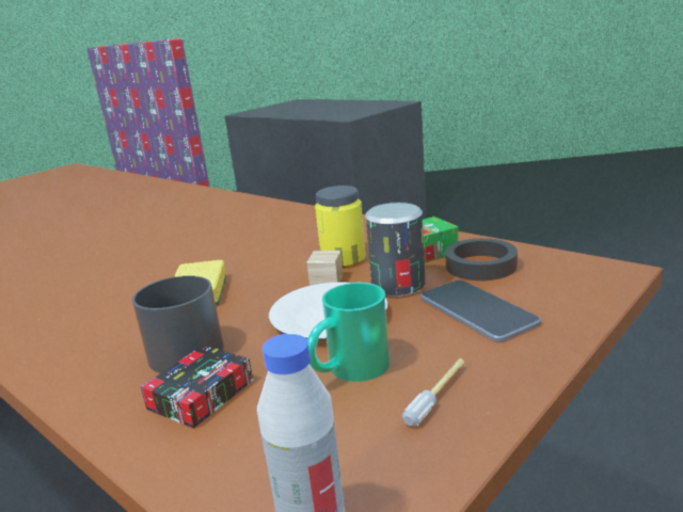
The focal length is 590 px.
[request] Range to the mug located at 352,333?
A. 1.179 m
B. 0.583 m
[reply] B
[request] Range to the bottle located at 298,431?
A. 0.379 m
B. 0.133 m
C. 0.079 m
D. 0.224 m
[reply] A
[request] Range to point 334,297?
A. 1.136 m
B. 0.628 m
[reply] B
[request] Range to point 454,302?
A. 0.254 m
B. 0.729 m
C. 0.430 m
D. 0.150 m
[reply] B
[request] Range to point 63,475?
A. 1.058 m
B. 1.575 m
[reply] B
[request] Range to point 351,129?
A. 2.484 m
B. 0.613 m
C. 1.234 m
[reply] A
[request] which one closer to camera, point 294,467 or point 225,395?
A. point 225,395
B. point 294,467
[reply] B
